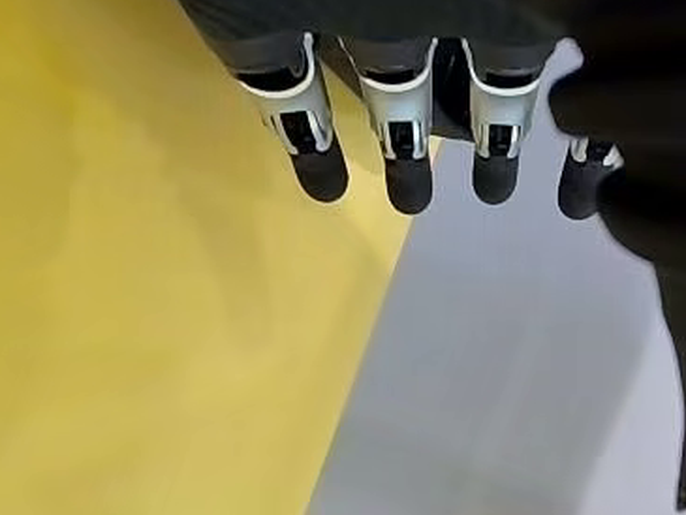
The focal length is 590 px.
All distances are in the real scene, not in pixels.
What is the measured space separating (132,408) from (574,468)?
53.7 cm

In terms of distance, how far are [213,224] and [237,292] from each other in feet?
0.109

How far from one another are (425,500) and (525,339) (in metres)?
0.221

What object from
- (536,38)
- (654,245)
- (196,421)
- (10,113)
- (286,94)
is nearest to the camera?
(654,245)

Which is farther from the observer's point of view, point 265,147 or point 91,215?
point 265,147

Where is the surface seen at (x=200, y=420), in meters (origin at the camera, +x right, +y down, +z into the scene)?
(-0.059, 0.069, 0.253)

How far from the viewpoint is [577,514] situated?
59.4 cm

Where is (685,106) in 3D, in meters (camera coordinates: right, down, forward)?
(0.031, -0.014, 0.052)

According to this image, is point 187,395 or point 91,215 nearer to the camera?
point 91,215

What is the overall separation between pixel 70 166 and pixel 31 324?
0.153ft

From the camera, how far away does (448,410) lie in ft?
2.157

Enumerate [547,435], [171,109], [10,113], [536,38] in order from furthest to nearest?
[547,435], [171,109], [10,113], [536,38]

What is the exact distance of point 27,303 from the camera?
184 mm

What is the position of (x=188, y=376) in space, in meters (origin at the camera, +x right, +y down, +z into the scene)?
(-0.060, 0.048, 0.243)

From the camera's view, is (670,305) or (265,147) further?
(265,147)

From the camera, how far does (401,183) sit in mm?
184

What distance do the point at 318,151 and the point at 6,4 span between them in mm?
79

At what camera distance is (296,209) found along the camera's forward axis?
10.80 inches

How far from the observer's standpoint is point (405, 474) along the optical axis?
0.654 metres

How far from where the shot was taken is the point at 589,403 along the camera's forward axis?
0.618 meters

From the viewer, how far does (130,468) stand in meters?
0.229

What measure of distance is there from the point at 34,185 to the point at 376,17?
12.8 cm

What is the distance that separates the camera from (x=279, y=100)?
0.143 metres
